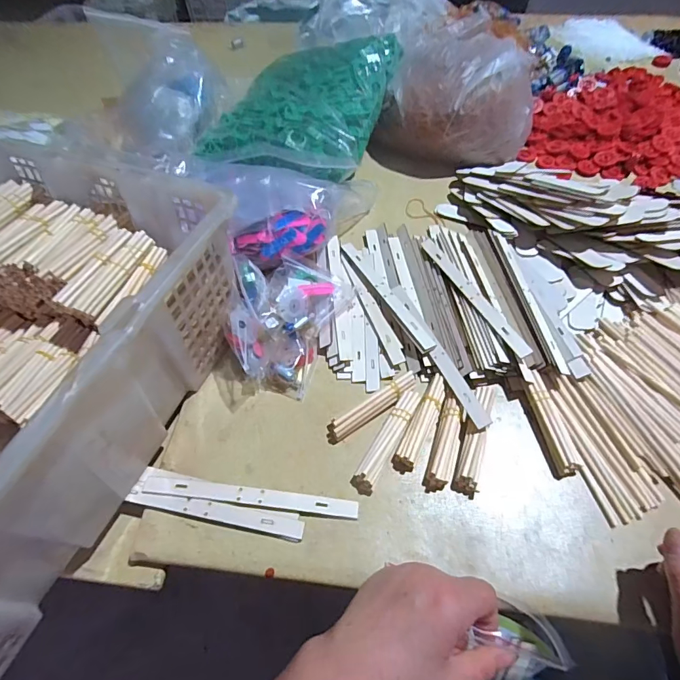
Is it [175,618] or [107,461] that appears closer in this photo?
[107,461]

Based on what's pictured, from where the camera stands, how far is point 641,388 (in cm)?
42.4

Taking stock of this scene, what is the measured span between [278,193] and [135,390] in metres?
0.28

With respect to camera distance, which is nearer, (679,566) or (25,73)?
(679,566)

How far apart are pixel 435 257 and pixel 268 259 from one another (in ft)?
0.68

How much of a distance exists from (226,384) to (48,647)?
0.93m

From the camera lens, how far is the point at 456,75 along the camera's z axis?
593mm

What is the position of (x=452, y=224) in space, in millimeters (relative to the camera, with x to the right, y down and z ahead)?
(159, -164, 599)

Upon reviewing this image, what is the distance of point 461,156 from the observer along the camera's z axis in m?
0.64

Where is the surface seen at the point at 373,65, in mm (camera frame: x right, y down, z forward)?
(50, -408, 626)

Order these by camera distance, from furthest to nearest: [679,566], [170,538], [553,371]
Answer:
[553,371], [170,538], [679,566]

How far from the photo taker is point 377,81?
2.051ft

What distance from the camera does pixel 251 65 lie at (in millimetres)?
908

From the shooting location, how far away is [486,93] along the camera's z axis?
0.59 metres

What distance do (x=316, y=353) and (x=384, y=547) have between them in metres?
0.21

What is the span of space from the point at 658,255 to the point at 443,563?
41.9cm

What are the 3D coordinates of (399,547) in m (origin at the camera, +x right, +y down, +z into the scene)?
(0.051, 0.181, 0.366)

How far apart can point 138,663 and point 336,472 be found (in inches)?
34.64

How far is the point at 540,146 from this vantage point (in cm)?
69.2

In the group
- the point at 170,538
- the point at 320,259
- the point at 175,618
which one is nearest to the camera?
the point at 170,538

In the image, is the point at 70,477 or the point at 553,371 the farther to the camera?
the point at 553,371

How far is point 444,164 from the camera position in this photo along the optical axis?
2.102 feet

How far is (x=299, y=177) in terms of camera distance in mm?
509
